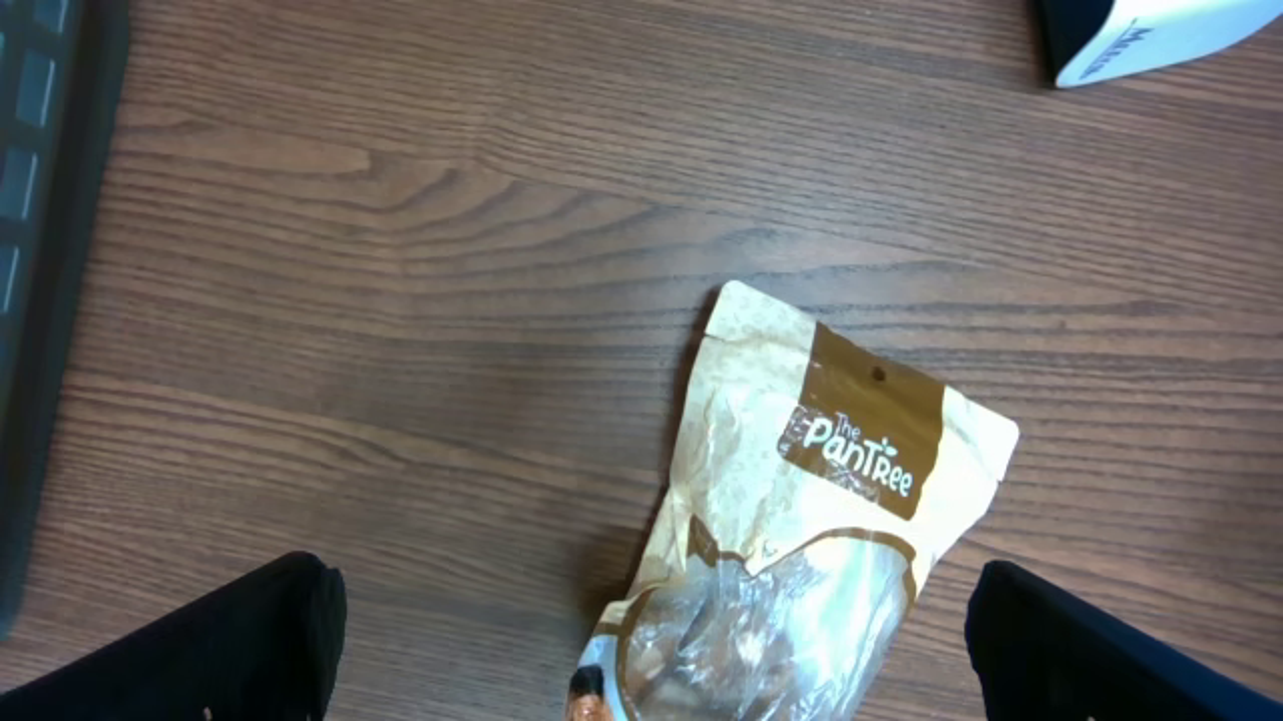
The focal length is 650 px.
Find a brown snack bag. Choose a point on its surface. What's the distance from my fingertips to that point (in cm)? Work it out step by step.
Where the fingertips would meet: pixel (637, 592), depth ≈ 9.5 cm
Brown snack bag: pixel (838, 457), depth ≈ 26.0 cm
Ahead = object depth − fingertip depth = 26.0 − 9.5 = 16.5 cm
Right of the fingertips ≈ 7.9 cm
Down from the fingertips ≈ 0.4 cm
Straight-line distance = √(ahead² + right² + down²) = √(16.5² + 7.9² + 0.4²) = 18.3 cm
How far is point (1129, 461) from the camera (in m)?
0.297
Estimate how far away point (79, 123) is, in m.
0.283
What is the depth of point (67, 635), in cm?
29.9
